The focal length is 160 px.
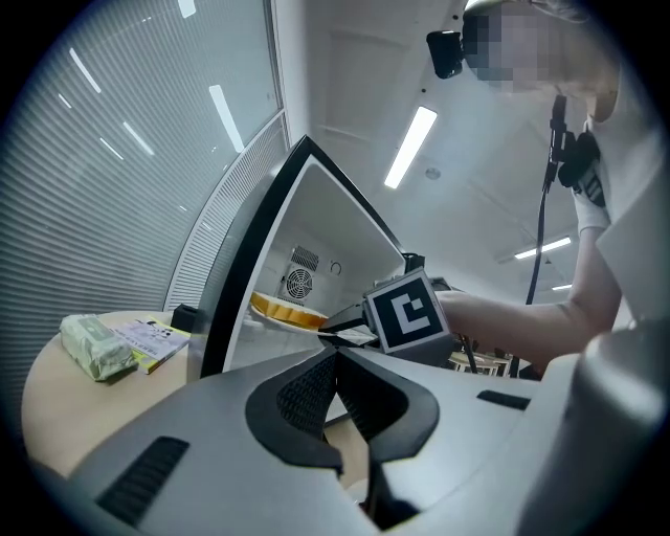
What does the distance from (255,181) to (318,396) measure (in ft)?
4.878

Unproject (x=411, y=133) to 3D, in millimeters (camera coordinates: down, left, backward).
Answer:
(-1392, -791, -1205)

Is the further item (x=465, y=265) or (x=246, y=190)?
(x=465, y=265)

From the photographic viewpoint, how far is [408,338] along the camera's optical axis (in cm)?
10.9

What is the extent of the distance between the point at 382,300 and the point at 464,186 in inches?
135.29

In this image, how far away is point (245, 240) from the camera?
0.145 meters

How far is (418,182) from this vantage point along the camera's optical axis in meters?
2.492

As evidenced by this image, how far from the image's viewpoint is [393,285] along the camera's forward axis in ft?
0.423

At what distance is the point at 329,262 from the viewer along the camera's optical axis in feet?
1.646

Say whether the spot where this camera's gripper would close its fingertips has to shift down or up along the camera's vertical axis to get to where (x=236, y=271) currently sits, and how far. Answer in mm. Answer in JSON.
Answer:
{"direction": "up", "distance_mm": 53}

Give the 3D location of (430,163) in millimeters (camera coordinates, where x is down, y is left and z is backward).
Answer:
(-1779, -1609, -2089)

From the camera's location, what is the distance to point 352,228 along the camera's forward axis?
33.4 centimetres

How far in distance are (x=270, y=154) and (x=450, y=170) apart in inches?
107.86

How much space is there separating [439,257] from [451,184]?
1.508 m

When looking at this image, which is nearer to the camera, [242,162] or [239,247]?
[239,247]

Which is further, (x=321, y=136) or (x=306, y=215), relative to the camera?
(x=321, y=136)

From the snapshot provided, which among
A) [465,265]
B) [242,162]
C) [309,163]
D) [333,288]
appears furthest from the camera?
[465,265]

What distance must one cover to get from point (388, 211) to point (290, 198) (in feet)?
10.872

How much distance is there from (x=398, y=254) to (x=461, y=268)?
378.8 centimetres

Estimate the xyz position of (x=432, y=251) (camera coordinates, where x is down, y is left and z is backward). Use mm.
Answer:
(-419, -2146, -3091)

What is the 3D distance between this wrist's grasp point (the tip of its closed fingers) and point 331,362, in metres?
0.019

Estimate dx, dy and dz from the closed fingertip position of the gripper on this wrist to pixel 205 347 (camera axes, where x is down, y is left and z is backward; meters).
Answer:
(0.021, 0.133, -0.011)

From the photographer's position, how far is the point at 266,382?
62mm

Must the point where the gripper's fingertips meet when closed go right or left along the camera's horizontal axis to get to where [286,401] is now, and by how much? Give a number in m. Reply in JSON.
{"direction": "left", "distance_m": 0.030}

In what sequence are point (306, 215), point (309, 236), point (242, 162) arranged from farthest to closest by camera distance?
1. point (242, 162)
2. point (309, 236)
3. point (306, 215)

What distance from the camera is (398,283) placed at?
12.7 cm

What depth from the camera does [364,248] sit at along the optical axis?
41.7cm
